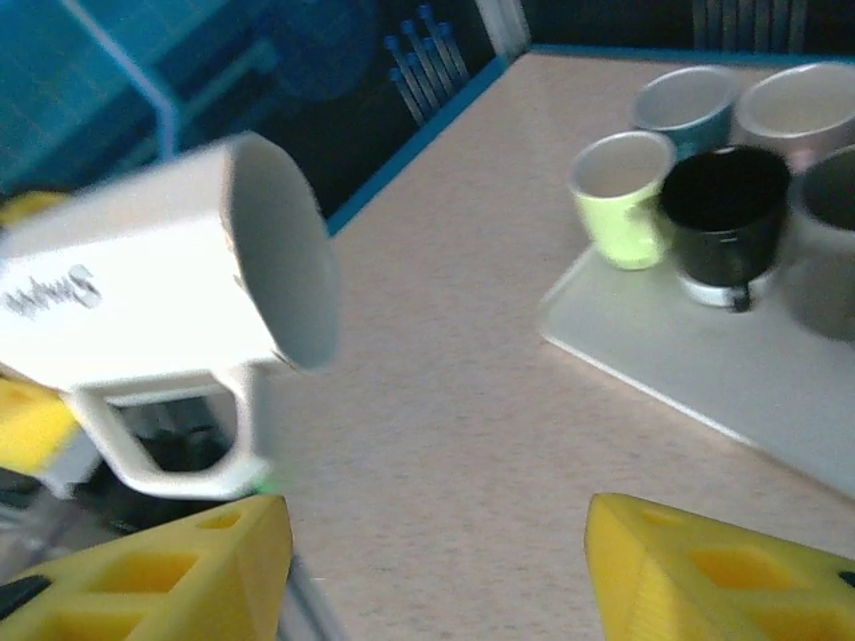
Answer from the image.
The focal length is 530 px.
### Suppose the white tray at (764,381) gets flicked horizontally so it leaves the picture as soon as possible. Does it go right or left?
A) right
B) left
A

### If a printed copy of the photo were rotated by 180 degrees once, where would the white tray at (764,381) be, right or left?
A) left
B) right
A

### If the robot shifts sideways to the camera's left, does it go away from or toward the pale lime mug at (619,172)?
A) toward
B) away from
B

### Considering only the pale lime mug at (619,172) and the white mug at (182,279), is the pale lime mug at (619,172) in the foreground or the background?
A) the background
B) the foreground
A

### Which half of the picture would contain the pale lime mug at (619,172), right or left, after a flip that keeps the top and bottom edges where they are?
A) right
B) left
B

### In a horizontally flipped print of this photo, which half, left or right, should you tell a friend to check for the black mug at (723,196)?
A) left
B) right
A

